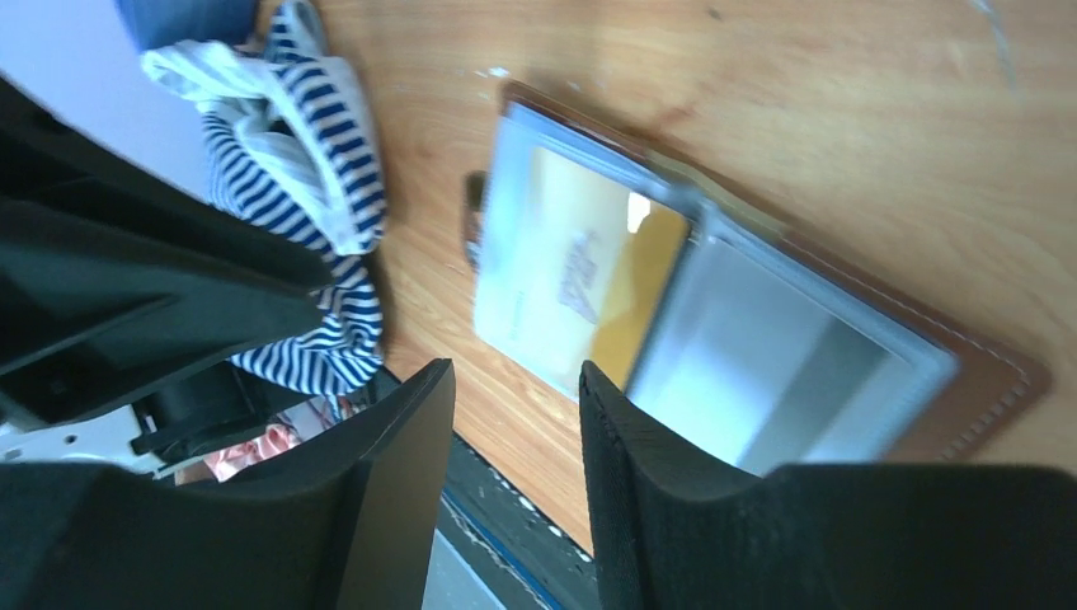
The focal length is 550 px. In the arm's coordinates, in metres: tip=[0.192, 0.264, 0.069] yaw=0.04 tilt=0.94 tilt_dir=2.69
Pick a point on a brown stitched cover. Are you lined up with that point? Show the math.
Brown stitched cover: at (1000, 381)
Spot straight below the gripper: (622, 322)
Gap right in the image: about 0.090 m
Gap up in the image: about 0.021 m (as if seen from straight overhead; perspective puts the point's pixel below the landing spot)
Image right, in the arm's axes = (cos(yaw), sin(yaw)) = (cos(0.04), sin(0.04)) = (0.999, 0.040)
Image up, in the arm's axes = (-sin(yaw), cos(yaw)) = (-0.040, 0.999)
Move = gap right * image right + gap up * image up = 0.090 * (0.999, 0.040) + 0.021 * (-0.040, 0.999) = (0.089, 0.025) m
New position = tip + move = (0.192, 0.264) + (0.089, 0.025) = (0.281, 0.289) m
Length of the move = sqrt(0.089^2 + 0.025^2) = 0.092 m
Lined up (within 0.02 m)? 0.092 >= 0.02, so no
